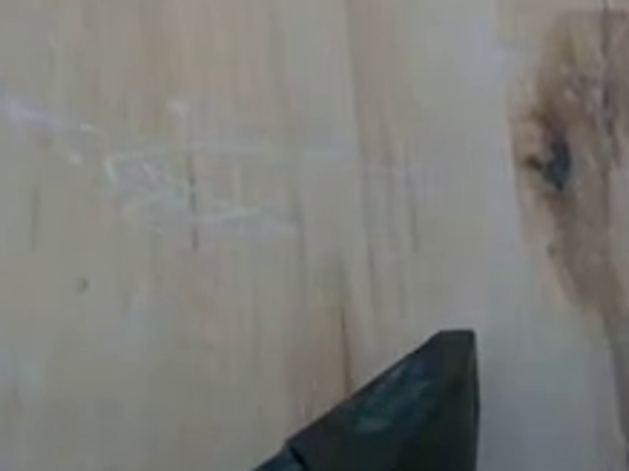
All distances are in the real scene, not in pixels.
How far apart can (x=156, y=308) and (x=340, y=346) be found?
2.1cm

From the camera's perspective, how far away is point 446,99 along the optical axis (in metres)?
0.120

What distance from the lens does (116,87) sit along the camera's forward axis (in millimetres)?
122

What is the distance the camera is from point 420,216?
0.116 meters

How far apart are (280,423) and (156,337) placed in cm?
1.7

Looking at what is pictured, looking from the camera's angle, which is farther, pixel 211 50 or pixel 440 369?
pixel 211 50

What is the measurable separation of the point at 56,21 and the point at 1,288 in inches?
1.33

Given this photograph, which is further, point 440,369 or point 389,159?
point 389,159

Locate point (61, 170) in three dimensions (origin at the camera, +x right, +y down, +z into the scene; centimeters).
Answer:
(-2.9, -0.8, 11.9)

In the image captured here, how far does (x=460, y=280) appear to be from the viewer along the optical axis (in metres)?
0.113

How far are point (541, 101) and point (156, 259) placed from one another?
0.052 metres

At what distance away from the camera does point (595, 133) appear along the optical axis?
4.66 inches

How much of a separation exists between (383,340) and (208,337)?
2.0 centimetres

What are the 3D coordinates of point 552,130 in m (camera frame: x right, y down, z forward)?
(0.031, -0.014, 0.118)

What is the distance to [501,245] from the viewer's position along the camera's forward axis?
0.114 m

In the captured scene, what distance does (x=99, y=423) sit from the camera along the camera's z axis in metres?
0.110

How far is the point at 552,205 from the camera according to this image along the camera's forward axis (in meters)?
0.116

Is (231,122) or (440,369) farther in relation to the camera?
(231,122)

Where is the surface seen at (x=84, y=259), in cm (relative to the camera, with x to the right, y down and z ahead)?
(-2.5, 0.3, 11.6)

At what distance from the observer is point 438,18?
123mm

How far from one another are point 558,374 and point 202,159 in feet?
0.165
